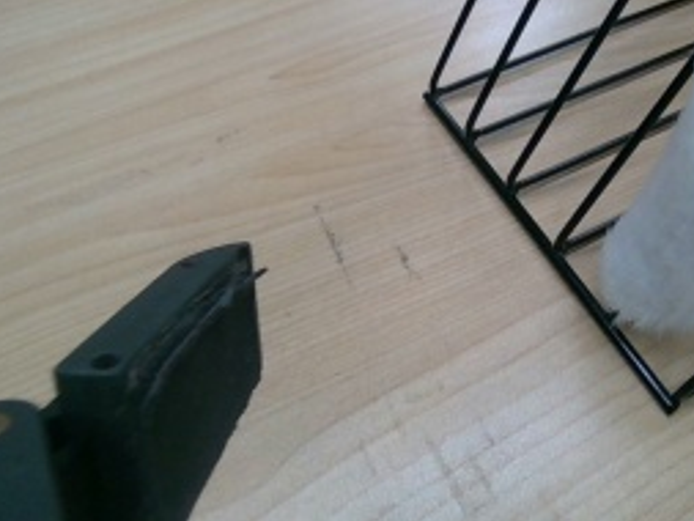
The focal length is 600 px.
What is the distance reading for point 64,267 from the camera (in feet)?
0.775

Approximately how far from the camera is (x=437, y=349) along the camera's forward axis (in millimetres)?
196

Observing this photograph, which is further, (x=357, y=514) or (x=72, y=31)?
(x=72, y=31)

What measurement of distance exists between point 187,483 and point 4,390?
0.523ft

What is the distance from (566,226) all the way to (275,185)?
11.5 cm

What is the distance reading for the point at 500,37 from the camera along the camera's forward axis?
0.274m

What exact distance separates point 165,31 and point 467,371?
23.0 centimetres

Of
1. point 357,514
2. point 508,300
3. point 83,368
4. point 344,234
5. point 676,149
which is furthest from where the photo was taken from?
point 344,234

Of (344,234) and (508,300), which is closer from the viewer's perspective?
(508,300)

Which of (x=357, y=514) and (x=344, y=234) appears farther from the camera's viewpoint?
(x=344, y=234)

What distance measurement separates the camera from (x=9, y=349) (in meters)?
0.220

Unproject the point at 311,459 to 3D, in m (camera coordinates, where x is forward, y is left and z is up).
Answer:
(0.184, 0.010, -0.060)

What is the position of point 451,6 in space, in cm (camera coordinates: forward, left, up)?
(29.2, -5.3, 12.8)

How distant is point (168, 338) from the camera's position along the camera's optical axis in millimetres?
78

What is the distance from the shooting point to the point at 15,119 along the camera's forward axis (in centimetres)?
28.4

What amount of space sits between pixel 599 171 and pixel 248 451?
0.164 metres

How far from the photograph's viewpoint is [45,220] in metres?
0.250

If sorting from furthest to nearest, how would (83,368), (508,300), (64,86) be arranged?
(64,86), (508,300), (83,368)

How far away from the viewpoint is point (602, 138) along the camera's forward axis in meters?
0.232

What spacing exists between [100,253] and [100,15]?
15.4cm

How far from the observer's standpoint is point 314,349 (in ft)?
0.666

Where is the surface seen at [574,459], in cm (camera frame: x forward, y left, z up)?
(17.0, -6.8, -5.9)
